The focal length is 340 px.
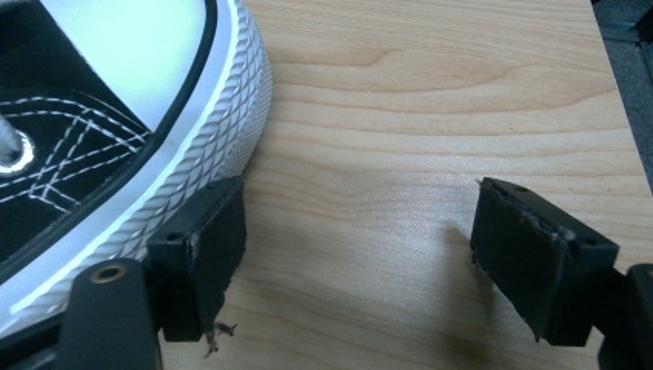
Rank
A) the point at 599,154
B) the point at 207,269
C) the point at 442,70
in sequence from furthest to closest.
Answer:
the point at 442,70
the point at 599,154
the point at 207,269

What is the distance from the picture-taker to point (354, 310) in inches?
3.76

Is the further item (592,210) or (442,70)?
(442,70)

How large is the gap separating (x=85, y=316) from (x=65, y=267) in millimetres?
31

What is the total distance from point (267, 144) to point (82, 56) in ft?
0.196

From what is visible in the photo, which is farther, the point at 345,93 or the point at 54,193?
the point at 345,93

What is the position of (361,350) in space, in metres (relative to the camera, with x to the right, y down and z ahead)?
(0.010, 0.045, 0.091)

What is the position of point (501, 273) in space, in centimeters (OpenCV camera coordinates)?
(4.2, 2.1, 7.9)

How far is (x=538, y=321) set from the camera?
0.067 m

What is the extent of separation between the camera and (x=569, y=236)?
6.2 centimetres

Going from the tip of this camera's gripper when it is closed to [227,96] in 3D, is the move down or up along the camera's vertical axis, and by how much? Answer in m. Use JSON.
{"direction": "up", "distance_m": 0.030}

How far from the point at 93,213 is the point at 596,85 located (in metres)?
0.182

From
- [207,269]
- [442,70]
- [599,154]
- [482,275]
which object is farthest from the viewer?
[442,70]

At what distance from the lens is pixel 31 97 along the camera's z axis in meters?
0.071

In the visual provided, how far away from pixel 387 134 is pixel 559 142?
0.211 ft

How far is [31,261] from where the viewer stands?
69 millimetres

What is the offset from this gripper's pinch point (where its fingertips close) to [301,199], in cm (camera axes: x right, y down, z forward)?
(-1.7, -0.1, 0.0)

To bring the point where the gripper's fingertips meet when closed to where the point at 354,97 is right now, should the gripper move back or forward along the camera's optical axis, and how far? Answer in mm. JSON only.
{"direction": "forward", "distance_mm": 22}

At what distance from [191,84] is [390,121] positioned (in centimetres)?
7.3

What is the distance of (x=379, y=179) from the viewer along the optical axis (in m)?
0.116

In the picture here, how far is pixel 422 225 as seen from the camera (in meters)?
0.108

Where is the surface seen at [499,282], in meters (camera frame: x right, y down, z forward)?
(0.042, 0.024, 0.080)

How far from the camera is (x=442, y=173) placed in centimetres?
11.7

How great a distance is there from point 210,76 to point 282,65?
0.204 feet

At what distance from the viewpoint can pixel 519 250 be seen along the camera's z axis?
72mm

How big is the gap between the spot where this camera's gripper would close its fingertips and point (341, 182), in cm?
0.9

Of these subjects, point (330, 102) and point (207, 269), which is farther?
point (330, 102)
